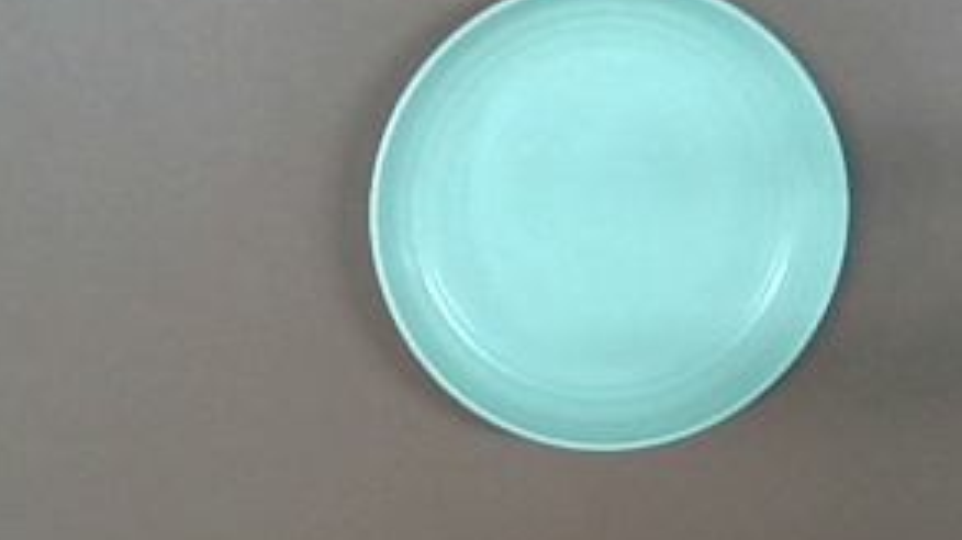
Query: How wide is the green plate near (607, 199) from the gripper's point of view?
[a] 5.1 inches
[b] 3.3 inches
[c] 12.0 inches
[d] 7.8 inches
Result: d
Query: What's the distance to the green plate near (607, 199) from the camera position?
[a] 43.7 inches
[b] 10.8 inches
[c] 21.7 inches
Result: c
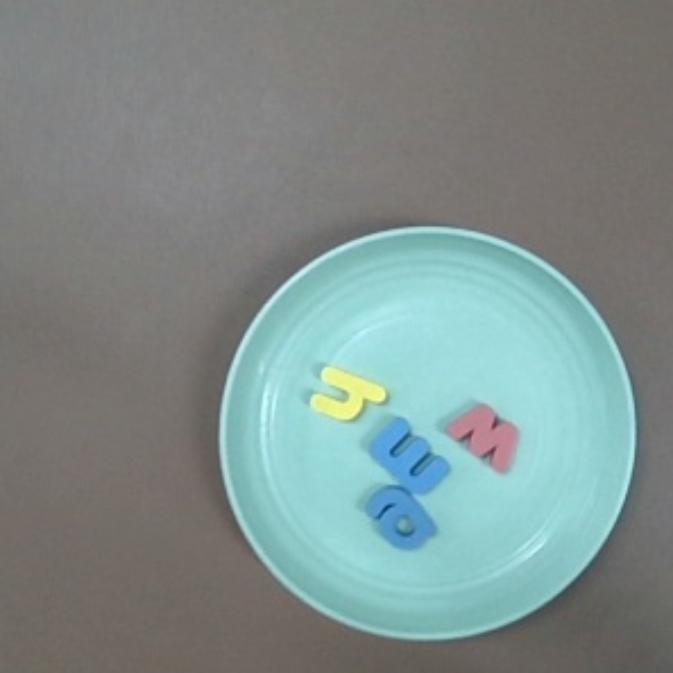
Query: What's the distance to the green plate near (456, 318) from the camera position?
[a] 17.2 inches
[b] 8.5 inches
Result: a
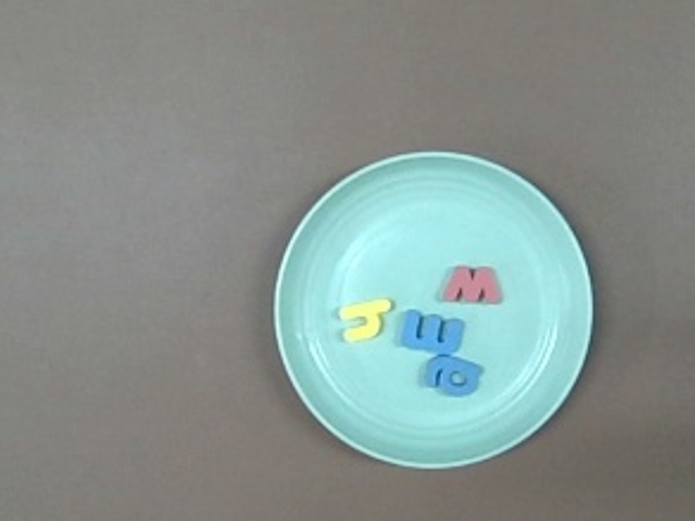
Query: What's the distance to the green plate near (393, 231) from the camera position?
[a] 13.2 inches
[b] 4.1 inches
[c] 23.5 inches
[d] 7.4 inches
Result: c
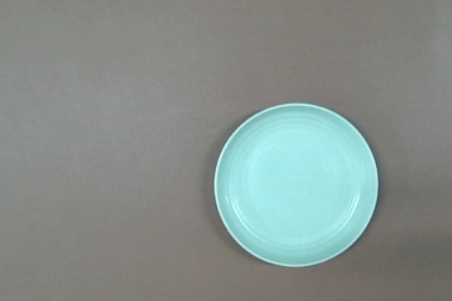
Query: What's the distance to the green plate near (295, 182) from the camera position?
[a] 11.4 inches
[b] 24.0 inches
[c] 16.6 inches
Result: b
